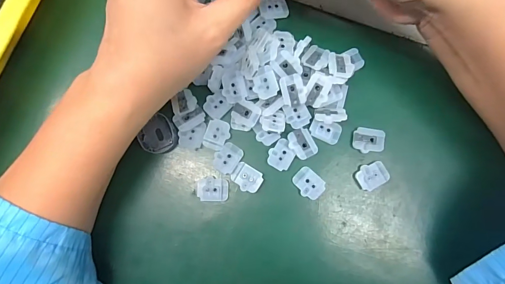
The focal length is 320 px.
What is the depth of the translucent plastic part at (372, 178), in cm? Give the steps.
Edge pixels: (358, 183), (385, 167)
True size: about 2.2 cm
Size in the image = sqrt((385 - 358)^2 + (183 - 167)^2) = 31 px
Distance from the camera = focal length * true size / size in the image = 320 * 2.2 / 31 = 22.7 cm
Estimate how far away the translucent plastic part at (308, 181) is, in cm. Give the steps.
Edge pixels: (296, 172), (320, 195)
True size: about 2.3 cm
Size in the image = sqrt((320 - 296)^2 + (195 - 172)^2) = 33 px
Distance from the camera = focal length * true size / size in the image = 320 * 2.3 / 33 = 22.3 cm
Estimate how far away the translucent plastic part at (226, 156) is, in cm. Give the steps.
Edge pixels: (235, 145), (218, 170)
True size: about 2.2 cm
Size in the image = sqrt((235 - 218)^2 + (170 - 145)^2) = 30 px
Distance from the camera = focal length * true size / size in the image = 320 * 2.2 / 30 = 23.5 cm
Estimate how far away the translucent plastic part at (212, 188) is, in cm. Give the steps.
Edge pixels: (195, 188), (228, 188)
True size: about 2.3 cm
Size in the image = 228 - 195 = 33 px
Distance from the camera = focal length * true size / size in the image = 320 * 2.3 / 33 = 22.3 cm
